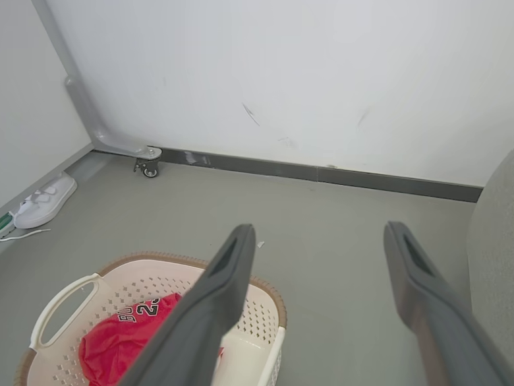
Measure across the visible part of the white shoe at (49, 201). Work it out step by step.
Actual span ~ 16.7 cm
Opposite edges: (15, 226), (76, 182)
Apparent span = sqrt((76 - 15)**2 + (226 - 182)**2) = 75 px
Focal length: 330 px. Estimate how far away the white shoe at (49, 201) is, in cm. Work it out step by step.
Distance = focal length * actual span / apparent span = 330 * 16.7 / 75 = 73.5 cm
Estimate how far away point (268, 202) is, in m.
0.76
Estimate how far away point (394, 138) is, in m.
0.67
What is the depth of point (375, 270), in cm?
61.5
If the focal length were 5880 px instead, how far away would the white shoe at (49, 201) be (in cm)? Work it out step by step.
Distance = focal length * actual span / apparent span = 5880 * 16.7 / 75 = 1309.3 cm
